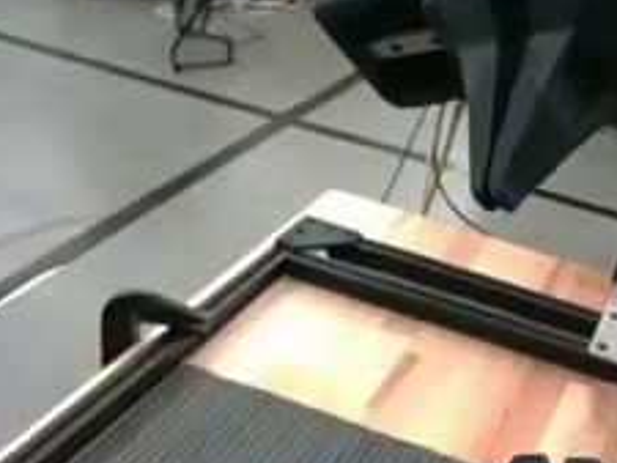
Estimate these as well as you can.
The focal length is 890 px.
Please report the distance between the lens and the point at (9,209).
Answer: 8.5 feet.
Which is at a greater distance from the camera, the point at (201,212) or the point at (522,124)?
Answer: Looks like the point at (201,212).
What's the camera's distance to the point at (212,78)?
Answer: Looks like 11.7 feet.
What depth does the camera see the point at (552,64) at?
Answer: I'd estimate 0.9 feet.
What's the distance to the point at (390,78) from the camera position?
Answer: Looks like 1.2 feet.
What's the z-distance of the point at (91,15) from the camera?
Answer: It's roughly 13.3 feet from the lens.
